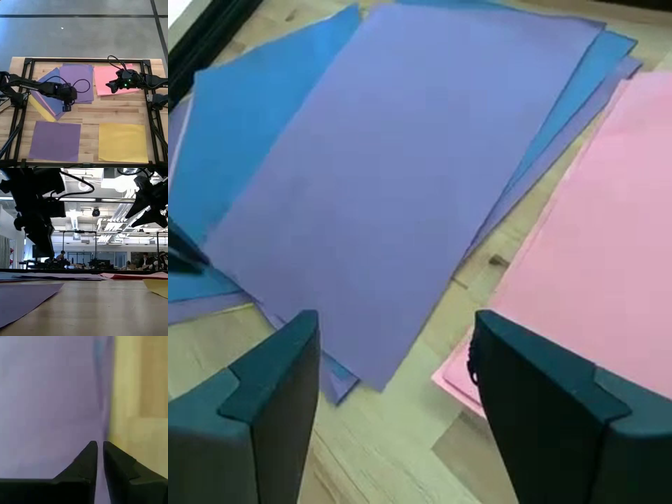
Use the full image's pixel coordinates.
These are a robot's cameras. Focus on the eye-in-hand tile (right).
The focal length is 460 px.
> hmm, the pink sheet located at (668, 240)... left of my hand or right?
right
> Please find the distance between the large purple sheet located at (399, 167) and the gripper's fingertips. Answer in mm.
268 mm
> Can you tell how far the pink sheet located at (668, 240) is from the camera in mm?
246 mm
